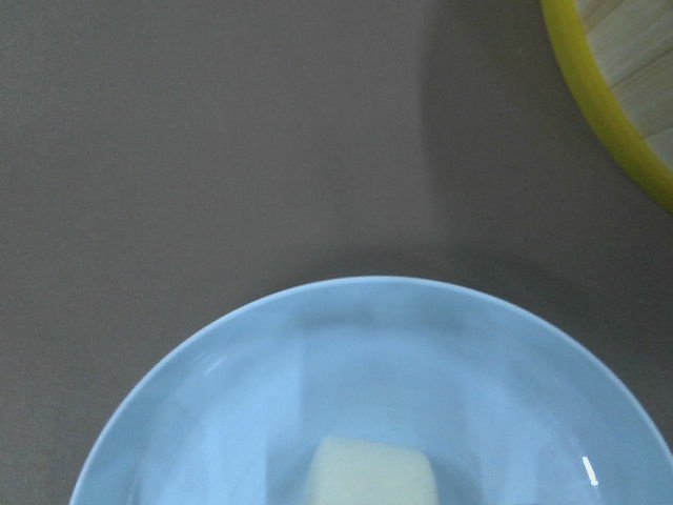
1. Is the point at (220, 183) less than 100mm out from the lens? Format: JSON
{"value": false}
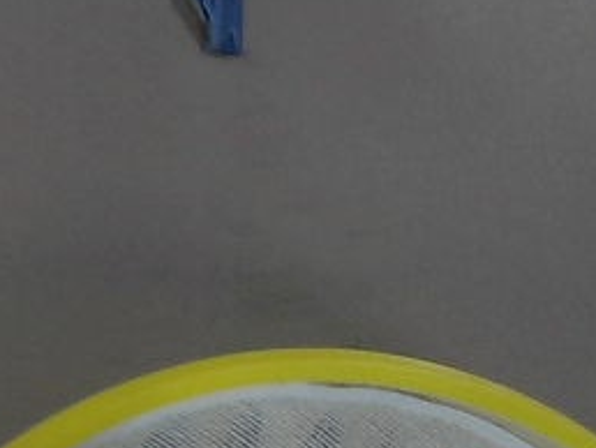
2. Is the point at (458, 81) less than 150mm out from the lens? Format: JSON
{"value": false}
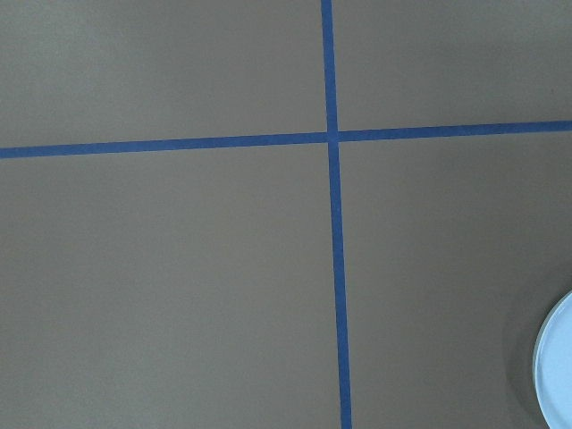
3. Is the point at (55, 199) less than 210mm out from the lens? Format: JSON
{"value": false}
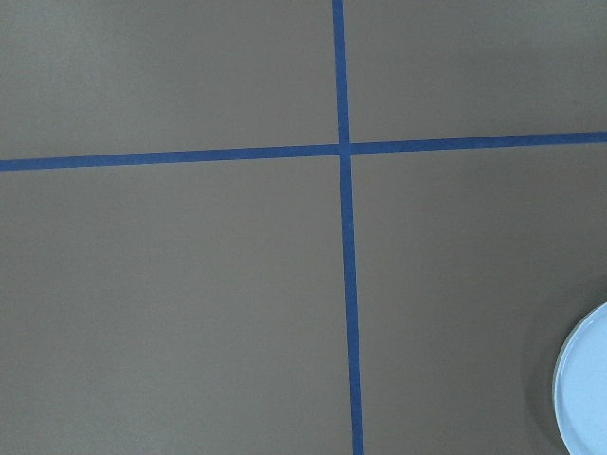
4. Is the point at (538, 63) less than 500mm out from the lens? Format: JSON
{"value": true}
